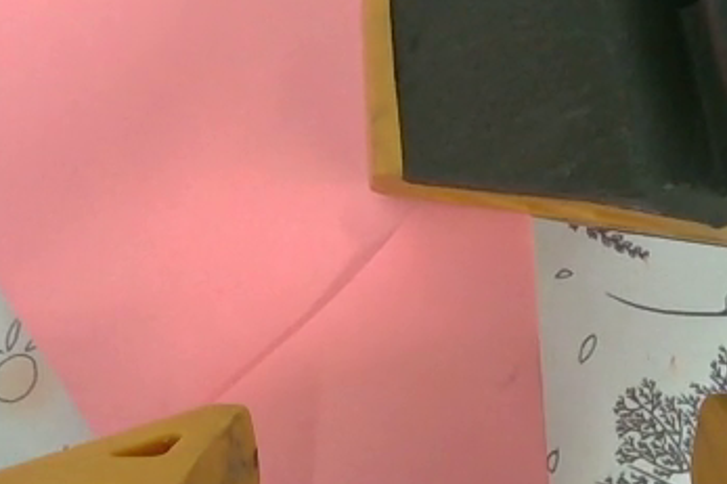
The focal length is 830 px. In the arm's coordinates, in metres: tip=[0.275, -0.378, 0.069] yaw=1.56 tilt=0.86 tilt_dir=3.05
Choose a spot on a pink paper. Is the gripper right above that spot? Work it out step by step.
Pink paper: at (399, 438)
Going straight down, the gripper lands at: (449, 462)
Offset right in the picture ≈ -0.009 m
Offset up in the picture ≈ 0.004 m
Picture right, in the arm's axes = (cos(yaw), sin(yaw)) = (cos(1.56), sin(1.56)) = (0.011, 1.000)
Picture up, in the arm's axes = (-sin(yaw), cos(yaw)) = (-1.000, 0.011)
Move = offset right × picture right + offset up × picture up = -0.009 × (0.011, 1.000) + 0.004 × (-1.000, 0.011) = (-0.004, -0.009) m
New position = tip + move = (0.275, -0.378) + (-0.004, -0.009) = (0.271, -0.387) m
Distance to move = √((-0.004)² + (-0.009)²) = 0.010 m
Lined up (within 0.02 m)? 0.010 < 0.02, so yes
